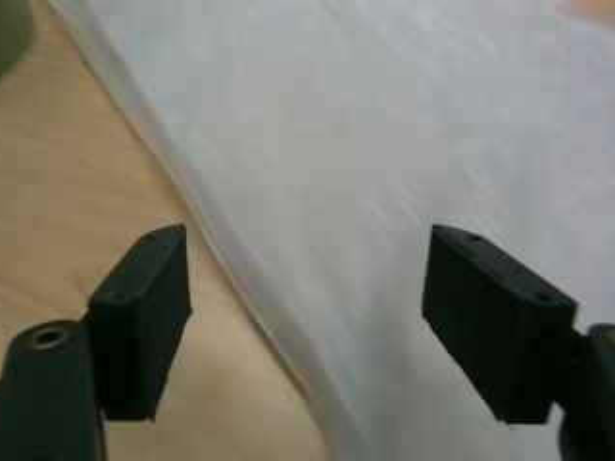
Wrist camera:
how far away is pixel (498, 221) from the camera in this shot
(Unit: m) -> Roughly 0.154 m from the viewpoint.
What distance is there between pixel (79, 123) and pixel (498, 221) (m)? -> Somewhere around 0.180 m.
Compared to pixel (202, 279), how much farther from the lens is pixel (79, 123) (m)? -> I'd say 0.047 m.
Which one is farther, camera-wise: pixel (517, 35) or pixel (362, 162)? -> Pixel (517, 35) is further away.
